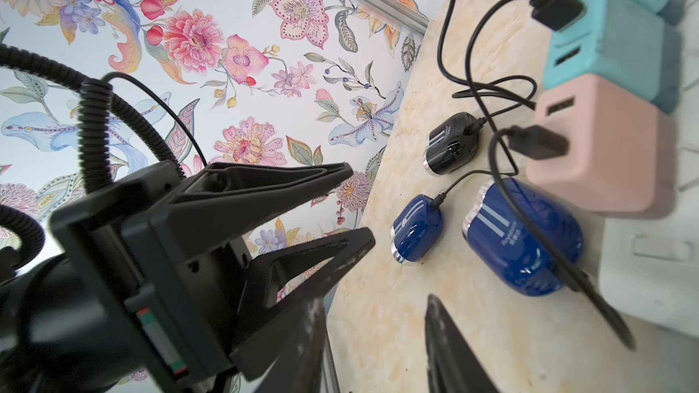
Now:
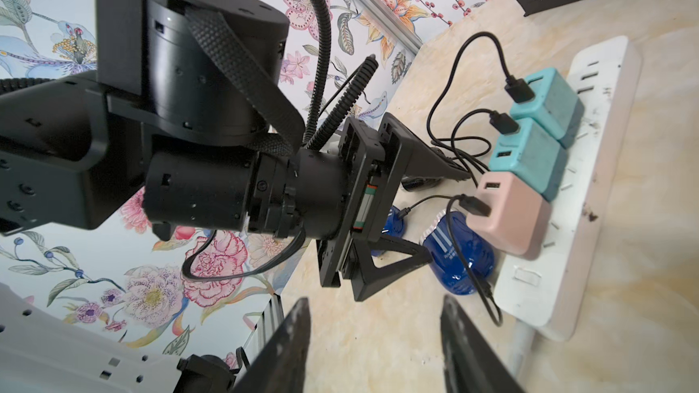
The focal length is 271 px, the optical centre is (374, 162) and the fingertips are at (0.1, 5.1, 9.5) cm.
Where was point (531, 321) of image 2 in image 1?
[696, 330]
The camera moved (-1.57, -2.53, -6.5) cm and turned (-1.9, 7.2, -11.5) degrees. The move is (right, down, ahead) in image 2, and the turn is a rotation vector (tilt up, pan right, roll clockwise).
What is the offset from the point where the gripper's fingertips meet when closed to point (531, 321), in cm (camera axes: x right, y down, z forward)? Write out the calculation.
In image 1: (696, 330)
Lens distortion: small
Without the rotation = (696, 330) rotated by (1.9, -7.2, 11.5) degrees = (587, 348)
Disparity in x = 587 - 531 = 56 px
Pixels from centre = 587 - 374 = 213 px
Depth = (focal length * move right - pixels from centre * move ahead) / disparity = (271 * (-1.57) - 213 * (-6.5)) / 56 = (-425.47 - (-1384.5)) / 56 = 959.03 / 56 = 17.1 cm
Right of the camera: about 9.9 cm
Down from the camera: about 9.4 cm
Offset = (right, down, depth) - fingertips = (9.9, 9.4, 17.1) - (0.1, 5.1, 9.5) = (9.8, 4.3, 7.6) cm
Between the fingers? no
